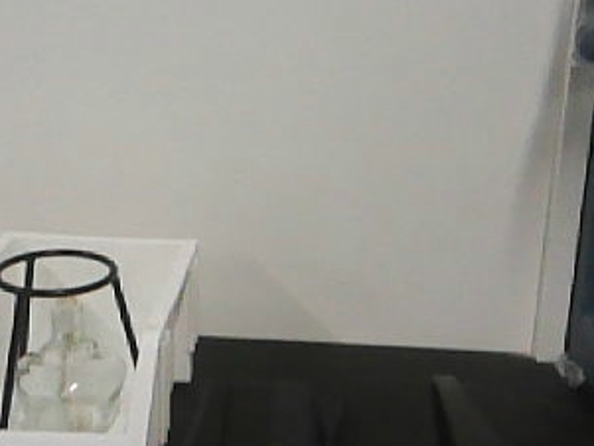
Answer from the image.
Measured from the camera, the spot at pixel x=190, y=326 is 79.9 cm away.
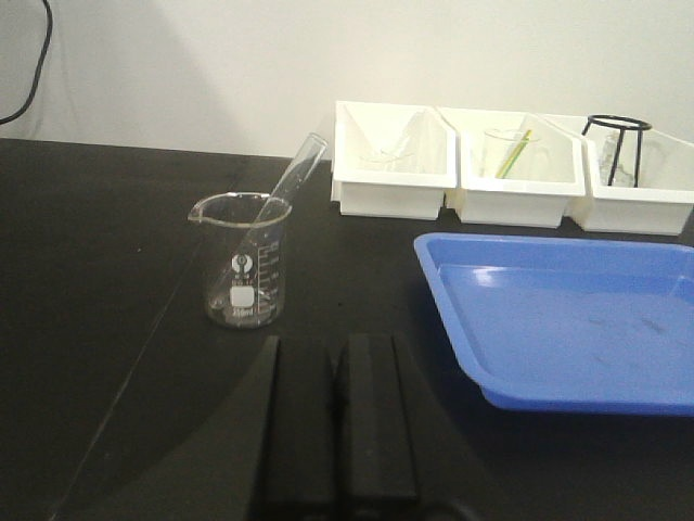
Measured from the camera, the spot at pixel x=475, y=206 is 69.1 cm away.
